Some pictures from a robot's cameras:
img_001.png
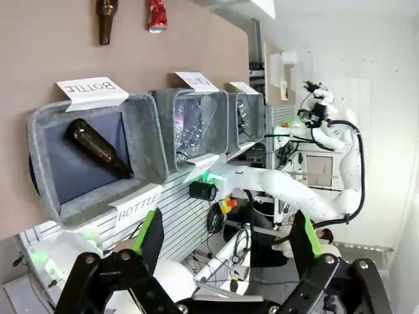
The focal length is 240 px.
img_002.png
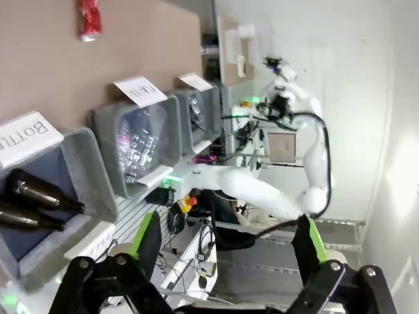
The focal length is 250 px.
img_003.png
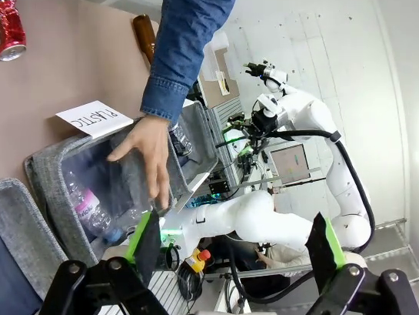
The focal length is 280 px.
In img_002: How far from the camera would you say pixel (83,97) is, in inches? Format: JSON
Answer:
{"estimate_in": 20.9}
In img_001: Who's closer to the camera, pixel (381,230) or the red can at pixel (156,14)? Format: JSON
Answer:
{"estimate": "red can at pixel (156,14)"}
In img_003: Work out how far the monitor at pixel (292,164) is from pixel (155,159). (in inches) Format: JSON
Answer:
{"estimate_in": 96.7}
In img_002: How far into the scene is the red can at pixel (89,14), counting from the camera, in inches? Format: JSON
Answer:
{"estimate_in": 18.0}
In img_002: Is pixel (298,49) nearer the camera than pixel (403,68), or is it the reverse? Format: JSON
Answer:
{"estimate": "pixel (403,68)"}
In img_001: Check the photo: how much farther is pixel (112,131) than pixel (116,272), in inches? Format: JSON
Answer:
{"estimate_in": 17.6}
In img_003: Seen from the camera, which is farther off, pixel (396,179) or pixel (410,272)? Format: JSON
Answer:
{"estimate": "pixel (396,179)"}
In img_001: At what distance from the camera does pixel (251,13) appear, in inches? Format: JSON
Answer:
{"estimate_in": 114.7}
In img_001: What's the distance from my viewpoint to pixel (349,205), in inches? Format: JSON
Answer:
{"estimate_in": 33.0}
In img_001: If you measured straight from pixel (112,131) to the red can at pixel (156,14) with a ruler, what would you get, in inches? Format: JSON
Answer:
{"estimate_in": 13.4}
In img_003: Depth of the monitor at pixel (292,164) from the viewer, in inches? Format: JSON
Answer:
{"estimate_in": 110.2}
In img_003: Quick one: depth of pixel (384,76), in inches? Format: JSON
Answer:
{"estimate_in": 113.8}
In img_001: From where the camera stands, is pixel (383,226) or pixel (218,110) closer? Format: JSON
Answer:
{"estimate": "pixel (218,110)"}
